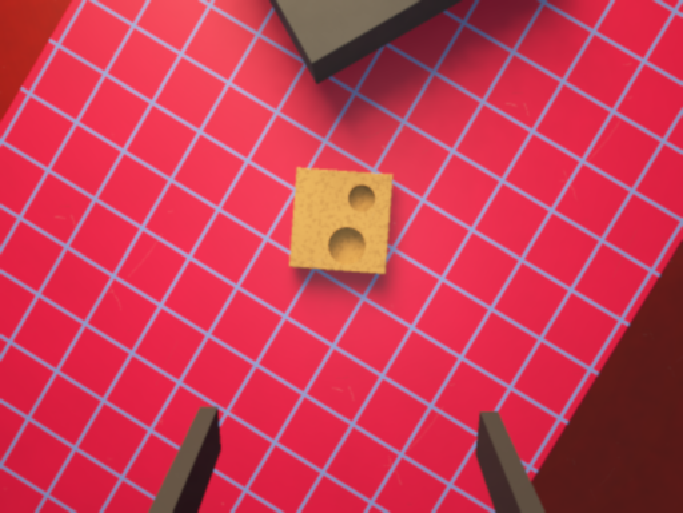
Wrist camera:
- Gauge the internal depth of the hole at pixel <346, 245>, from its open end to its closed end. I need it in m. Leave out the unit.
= 0.008
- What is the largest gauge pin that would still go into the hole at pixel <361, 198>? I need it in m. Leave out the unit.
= 0.020
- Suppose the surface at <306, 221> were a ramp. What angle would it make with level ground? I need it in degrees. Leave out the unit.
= 0
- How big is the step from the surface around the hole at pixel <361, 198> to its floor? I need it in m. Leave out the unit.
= 0.007
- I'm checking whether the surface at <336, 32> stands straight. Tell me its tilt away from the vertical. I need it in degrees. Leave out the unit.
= 90
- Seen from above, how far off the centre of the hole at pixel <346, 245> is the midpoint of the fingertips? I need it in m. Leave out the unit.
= 0.052
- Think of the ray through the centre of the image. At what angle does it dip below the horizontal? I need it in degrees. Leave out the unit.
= 88
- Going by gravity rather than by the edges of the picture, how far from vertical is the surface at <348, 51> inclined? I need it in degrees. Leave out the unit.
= 1
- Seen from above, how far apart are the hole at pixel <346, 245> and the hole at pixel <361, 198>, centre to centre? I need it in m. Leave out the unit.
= 0.037
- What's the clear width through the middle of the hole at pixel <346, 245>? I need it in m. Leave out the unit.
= 0.028
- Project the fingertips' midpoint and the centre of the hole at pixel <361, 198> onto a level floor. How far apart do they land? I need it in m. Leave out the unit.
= 0.087
